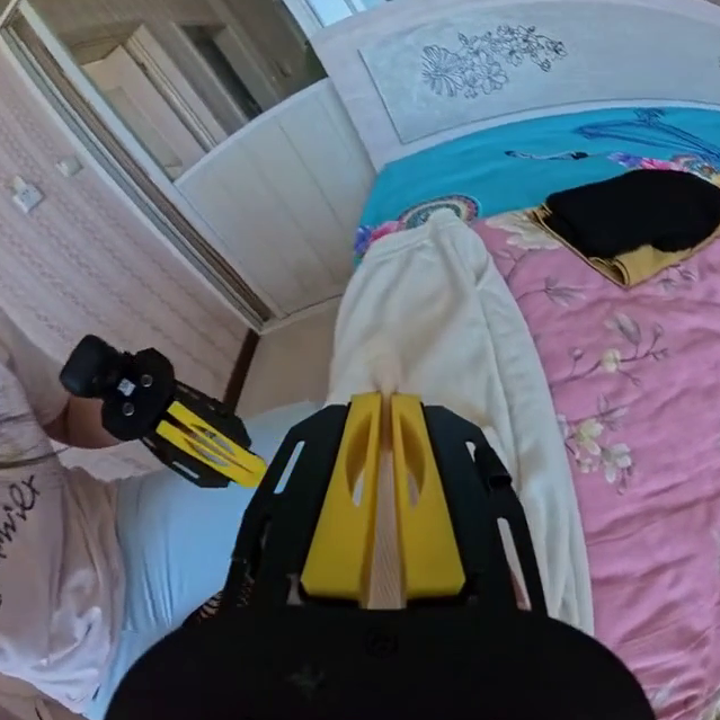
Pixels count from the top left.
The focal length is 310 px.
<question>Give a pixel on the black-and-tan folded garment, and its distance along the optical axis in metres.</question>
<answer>(643, 220), 0.278 meters</answer>
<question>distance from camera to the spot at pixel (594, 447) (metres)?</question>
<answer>approximately 0.203 meters</answer>
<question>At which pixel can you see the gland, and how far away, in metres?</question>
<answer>I don't see any gland in this image.</answer>
